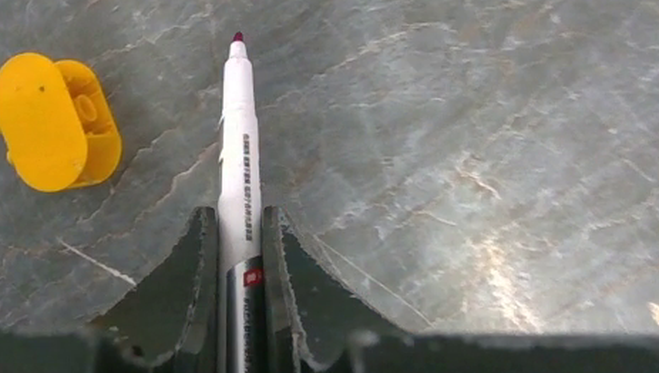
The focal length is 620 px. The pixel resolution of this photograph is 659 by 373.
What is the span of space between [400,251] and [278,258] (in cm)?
16.6

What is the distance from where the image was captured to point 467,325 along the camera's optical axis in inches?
10.48

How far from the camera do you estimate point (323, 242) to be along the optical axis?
27.3 centimetres

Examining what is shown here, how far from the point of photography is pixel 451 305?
267 millimetres

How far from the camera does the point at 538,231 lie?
10.20 inches

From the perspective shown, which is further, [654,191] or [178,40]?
[178,40]

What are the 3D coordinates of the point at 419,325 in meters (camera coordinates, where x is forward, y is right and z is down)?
(0.270, 0.037, 0.058)

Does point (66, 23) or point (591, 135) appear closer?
point (591, 135)

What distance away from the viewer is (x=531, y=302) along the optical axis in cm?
26.2

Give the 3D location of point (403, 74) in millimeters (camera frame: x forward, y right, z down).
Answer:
(261, 30, -47)

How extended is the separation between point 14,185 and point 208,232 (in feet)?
0.73

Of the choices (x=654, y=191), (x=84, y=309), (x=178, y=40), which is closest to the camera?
(x=654, y=191)

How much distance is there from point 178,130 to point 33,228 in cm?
9.4

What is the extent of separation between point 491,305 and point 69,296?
0.20m

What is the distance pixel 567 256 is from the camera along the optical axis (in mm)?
258

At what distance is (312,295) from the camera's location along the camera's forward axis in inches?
3.64

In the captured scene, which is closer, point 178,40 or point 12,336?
point 12,336

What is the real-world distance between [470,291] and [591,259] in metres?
0.05

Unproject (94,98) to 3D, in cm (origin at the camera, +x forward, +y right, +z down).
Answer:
(28.0, -11.2, -4.1)

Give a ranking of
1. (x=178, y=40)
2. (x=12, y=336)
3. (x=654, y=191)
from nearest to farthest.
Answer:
(x=12, y=336) → (x=654, y=191) → (x=178, y=40)

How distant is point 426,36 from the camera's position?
10.18 inches

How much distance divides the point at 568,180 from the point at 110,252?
0.21 m

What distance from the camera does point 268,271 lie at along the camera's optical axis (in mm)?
104
